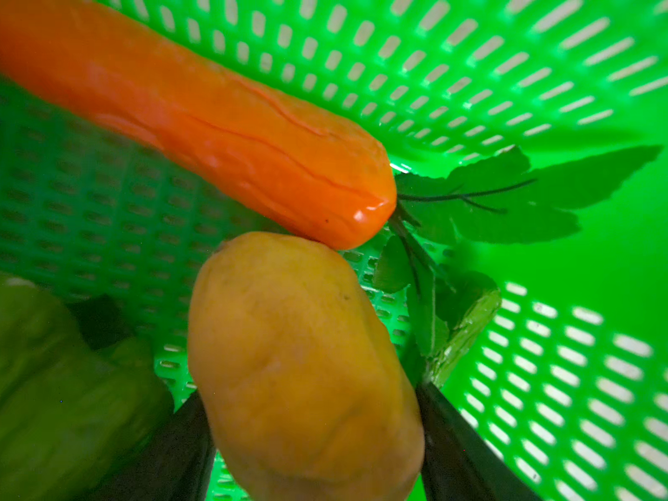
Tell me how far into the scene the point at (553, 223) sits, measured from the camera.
7.5 cm
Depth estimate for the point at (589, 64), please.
7.0 cm
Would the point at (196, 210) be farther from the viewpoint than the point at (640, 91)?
yes
